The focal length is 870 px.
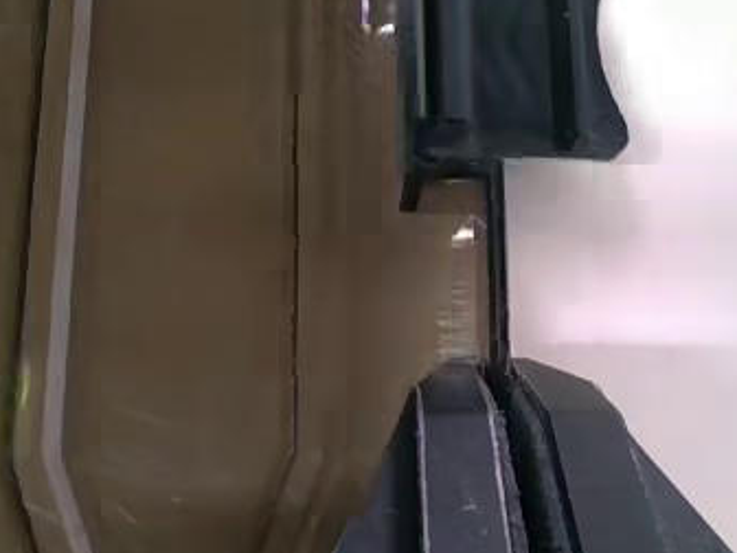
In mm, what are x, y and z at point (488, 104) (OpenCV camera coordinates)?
(14, -21, 106)

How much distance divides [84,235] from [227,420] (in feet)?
0.096

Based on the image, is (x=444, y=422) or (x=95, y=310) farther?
(x=95, y=310)

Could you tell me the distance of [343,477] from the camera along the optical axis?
0.329ft

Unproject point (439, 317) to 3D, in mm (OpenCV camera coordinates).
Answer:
(9, 5, 109)

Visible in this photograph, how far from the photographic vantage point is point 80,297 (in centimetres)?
10.5

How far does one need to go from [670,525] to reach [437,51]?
6.4 cm

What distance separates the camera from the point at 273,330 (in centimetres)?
10.7

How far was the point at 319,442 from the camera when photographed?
0.102 m

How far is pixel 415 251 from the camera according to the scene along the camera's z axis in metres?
0.112

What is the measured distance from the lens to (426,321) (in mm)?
109

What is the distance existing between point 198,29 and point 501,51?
0.041 metres

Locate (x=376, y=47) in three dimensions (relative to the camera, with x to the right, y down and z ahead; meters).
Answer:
(0.001, -0.031, 0.120)

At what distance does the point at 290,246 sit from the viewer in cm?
11.1

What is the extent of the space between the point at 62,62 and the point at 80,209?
0.021m

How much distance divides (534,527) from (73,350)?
0.199 ft

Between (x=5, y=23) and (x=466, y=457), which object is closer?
(x=466, y=457)

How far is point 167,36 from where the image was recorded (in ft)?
0.387

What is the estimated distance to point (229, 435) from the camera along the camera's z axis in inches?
3.97

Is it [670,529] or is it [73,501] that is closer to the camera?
[670,529]
